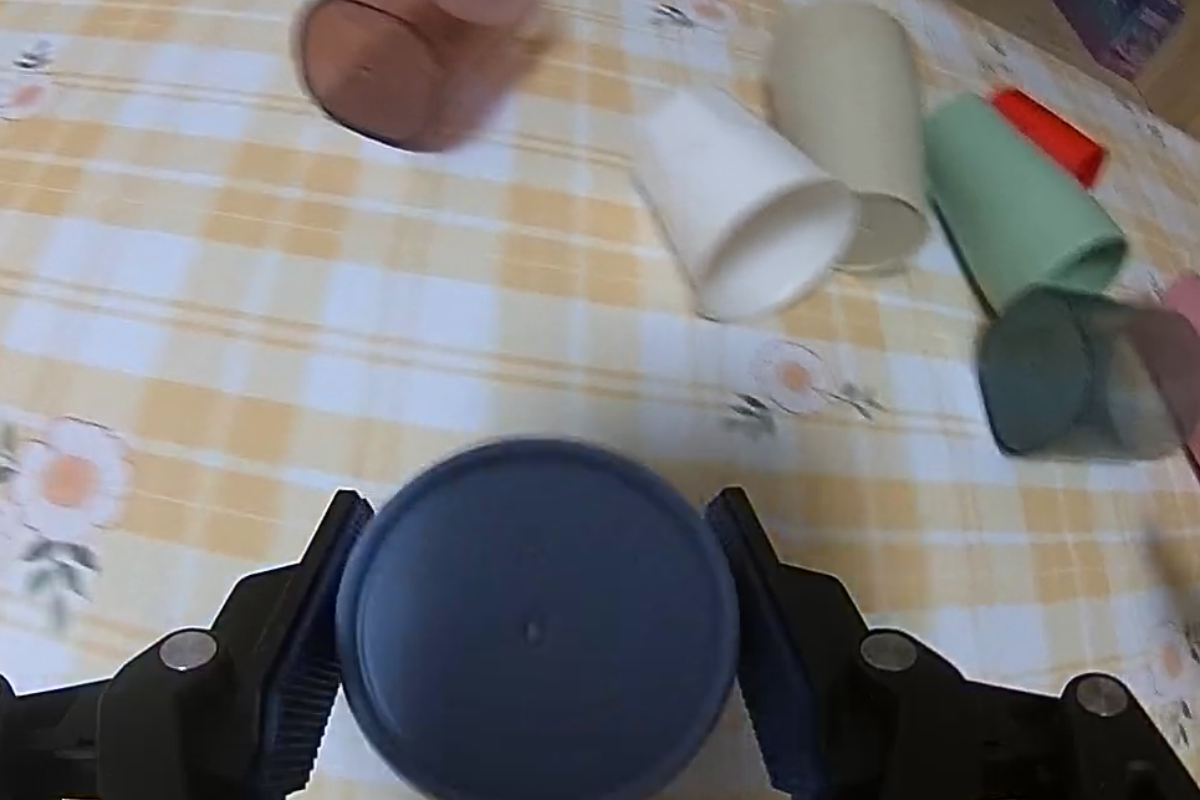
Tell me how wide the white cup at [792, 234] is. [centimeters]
About 5.6 cm
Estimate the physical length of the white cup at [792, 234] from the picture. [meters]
About 0.084 m
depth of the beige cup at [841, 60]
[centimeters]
About 29.1 cm
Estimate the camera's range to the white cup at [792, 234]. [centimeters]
About 26.7 cm
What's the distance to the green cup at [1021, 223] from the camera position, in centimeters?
About 27.5 cm
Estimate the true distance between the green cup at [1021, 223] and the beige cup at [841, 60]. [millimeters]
About 104 mm
